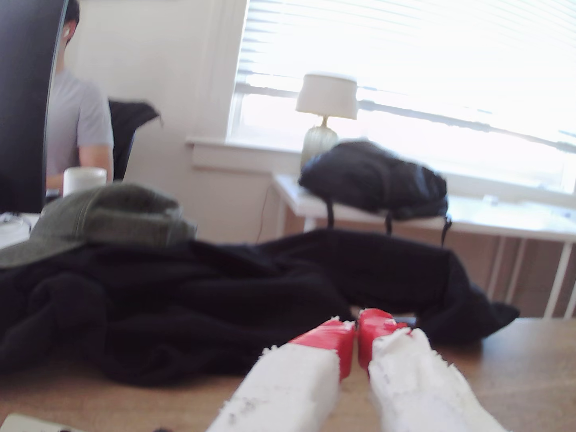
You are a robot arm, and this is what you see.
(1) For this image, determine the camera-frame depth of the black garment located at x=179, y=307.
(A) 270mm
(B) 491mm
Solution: (B) 491mm
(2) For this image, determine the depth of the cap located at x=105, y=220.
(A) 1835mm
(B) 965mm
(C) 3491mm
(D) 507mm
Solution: (D) 507mm
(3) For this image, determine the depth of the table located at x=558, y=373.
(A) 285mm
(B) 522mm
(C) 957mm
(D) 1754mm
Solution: (B) 522mm
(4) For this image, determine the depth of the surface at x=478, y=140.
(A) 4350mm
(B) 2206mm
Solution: (B) 2206mm
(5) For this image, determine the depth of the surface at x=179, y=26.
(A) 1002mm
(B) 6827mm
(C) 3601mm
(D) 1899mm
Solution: (D) 1899mm
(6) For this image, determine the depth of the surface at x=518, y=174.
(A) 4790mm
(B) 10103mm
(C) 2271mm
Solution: (C) 2271mm
